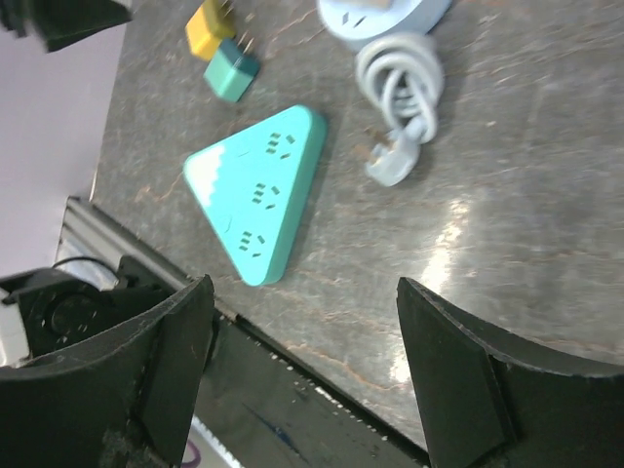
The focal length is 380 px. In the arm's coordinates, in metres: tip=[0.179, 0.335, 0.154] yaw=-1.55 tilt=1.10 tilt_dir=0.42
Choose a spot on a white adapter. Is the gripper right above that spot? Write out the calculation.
White adapter: at (356, 24)
Going straight down, the gripper lands at: (431, 280)
Offset right in the picture ~ -0.031 m
Offset up in the picture ~ 0.180 m
Picture right, in the arm's axes = (cos(yaw), sin(yaw)) = (cos(-1.55), sin(-1.55)) = (0.021, -1.000)
Picture up, in the arm's axes = (-sin(yaw), cos(yaw)) = (1.000, 0.021)
Move = offset right * picture right + offset up * picture up = -0.031 * (0.021, -1.000) + 0.180 * (1.000, 0.021) = (0.179, 0.035) m
Goal = tip + move = (0.179, 0.335) + (0.179, 0.035) = (0.358, 0.370) m
Distance to move = sqrt(0.179**2 + 0.035**2) = 0.182 m
Lined up (within 0.02 m)? 0.182 >= 0.02, so no
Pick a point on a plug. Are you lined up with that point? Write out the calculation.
Plug: at (232, 68)
Going straight down, the gripper lands at: (431, 280)
Offset right in the picture ~ -0.164 m
Offset up in the picture ~ 0.194 m
Picture right, in the arm's axes = (cos(yaw), sin(yaw)) = (cos(-1.55), sin(-1.55)) = (0.021, -1.000)
Picture up, in the arm's axes = (-sin(yaw), cos(yaw)) = (1.000, 0.021)
Move = offset right * picture right + offset up * picture up = -0.164 * (0.021, -1.000) + 0.194 * (1.000, 0.021) = (0.191, 0.168) m
Goal = tip + move = (0.179, 0.335) + (0.191, 0.168) = (0.370, 0.503) m
Distance to move = sqrt(0.191**2 + 0.168**2) = 0.254 m
Lined up (within 0.02 m)? 0.254 >= 0.02, so no
